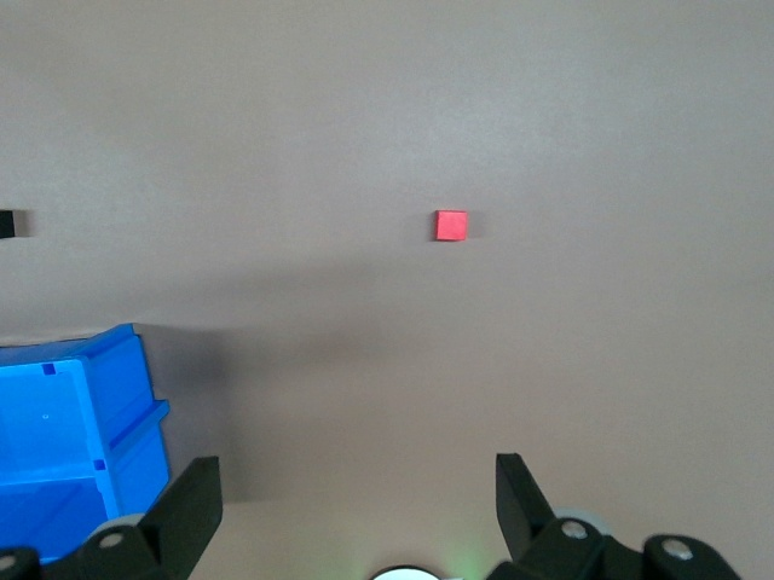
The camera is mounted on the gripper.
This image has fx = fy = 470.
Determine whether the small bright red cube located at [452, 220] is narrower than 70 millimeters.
Yes
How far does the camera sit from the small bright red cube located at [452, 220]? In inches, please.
That's 22.5 inches.
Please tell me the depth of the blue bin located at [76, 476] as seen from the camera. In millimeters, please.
Looks like 666 millimeters.
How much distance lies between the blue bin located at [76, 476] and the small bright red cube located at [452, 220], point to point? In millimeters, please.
Around 642 millimeters.
